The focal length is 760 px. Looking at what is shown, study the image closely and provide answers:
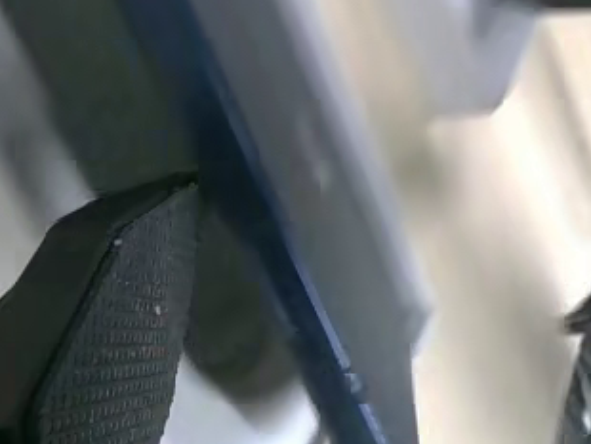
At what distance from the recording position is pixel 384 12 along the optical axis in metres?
0.240

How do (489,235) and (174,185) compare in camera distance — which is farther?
(489,235)

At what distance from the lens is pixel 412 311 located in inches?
8.43

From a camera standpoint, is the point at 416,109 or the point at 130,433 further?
the point at 416,109

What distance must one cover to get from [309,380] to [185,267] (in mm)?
35

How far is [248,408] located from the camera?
6.13 inches

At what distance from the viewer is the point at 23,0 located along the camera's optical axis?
12.1 cm

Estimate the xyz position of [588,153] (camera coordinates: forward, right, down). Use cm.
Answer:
(44.2, 17.9, -4.2)

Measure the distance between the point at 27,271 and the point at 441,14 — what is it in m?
0.227

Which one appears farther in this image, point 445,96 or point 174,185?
point 445,96

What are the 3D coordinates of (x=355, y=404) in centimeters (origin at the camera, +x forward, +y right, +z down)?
(12.7, 1.0, 3.0)

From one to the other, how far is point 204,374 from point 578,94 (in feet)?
1.232

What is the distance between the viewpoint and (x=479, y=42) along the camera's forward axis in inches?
11.26

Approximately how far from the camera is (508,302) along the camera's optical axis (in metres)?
0.298

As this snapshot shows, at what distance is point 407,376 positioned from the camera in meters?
0.171

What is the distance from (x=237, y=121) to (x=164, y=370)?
1.36 inches

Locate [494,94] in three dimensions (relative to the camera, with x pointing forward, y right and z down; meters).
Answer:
(0.276, 0.075, -0.049)

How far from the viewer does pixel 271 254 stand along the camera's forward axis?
11.1 cm

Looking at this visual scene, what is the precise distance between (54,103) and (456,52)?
183mm

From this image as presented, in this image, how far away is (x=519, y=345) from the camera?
30.1 cm

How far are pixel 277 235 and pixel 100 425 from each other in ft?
0.141
